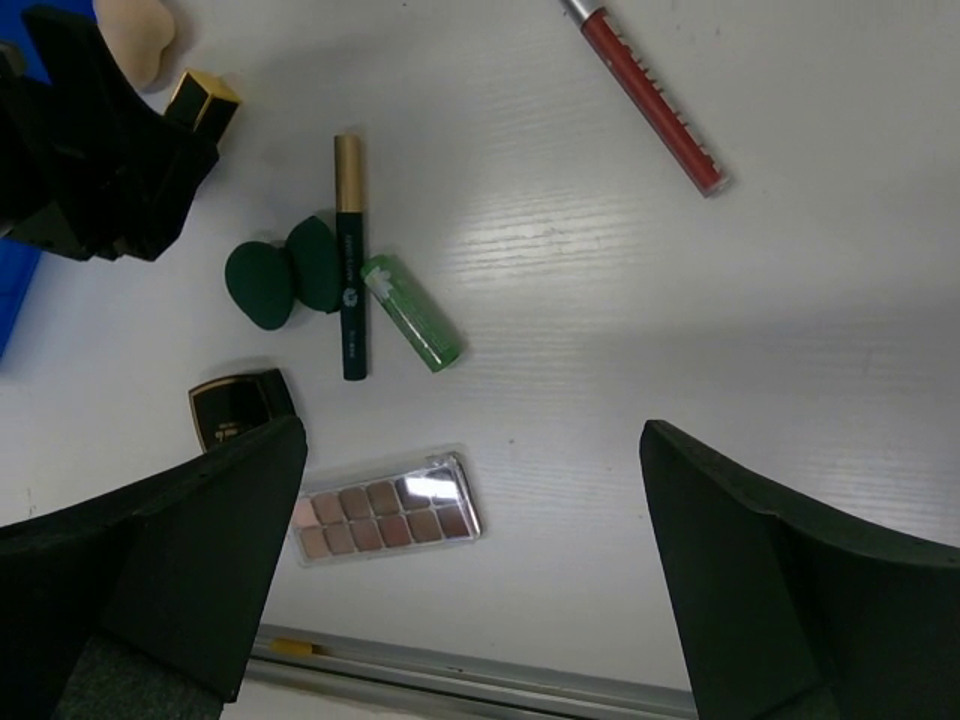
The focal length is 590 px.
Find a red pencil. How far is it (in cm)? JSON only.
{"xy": [597, 26], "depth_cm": 24.9}
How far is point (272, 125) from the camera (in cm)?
32.9
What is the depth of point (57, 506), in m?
0.46
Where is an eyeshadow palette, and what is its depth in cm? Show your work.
Location: (414, 506)
Endpoints: (373, 473), (390, 552)
Size in the image = sqrt((390 - 373)**2 + (552 - 473)**2) = 81 px
Physical size ~ 4.9 cm
Depth = focal length * physical size / size in the image = 590 * 4.9 / 81 = 35.7 cm
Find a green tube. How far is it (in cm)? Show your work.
Location: (395, 288)
Endpoints: (372, 258), (452, 362)
Size in the image = sqrt((452 - 372)**2 + (362 - 258)**2) = 131 px
Physical size ~ 6.9 cm
Depth = focal length * physical size / size in the image = 590 * 6.9 / 131 = 31.1 cm
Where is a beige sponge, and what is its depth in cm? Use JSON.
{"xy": [138, 29], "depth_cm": 32.0}
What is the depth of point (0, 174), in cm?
21.1
